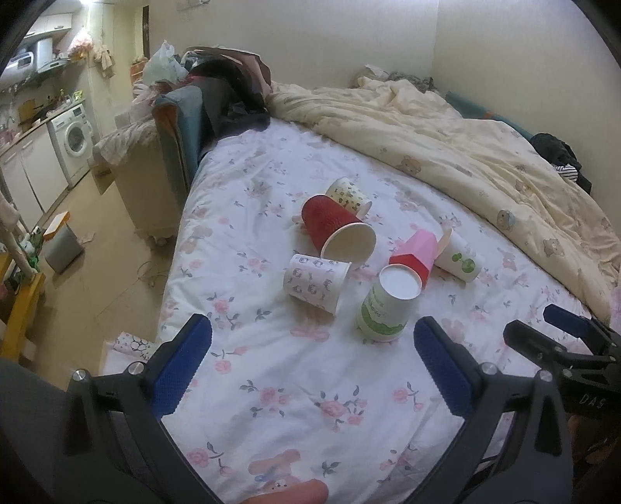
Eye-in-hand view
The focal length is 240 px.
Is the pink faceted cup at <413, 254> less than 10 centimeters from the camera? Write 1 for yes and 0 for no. 0
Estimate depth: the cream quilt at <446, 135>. About 76.6 centimeters from the camera.
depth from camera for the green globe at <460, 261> It's roughly 33.2 centimeters from the lens.
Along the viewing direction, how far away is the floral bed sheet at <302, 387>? That's 22.7 centimeters.
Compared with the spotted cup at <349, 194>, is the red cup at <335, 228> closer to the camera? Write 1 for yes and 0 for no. 1
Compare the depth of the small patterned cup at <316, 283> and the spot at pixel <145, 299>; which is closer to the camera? The small patterned cup at <316, 283>, I think.
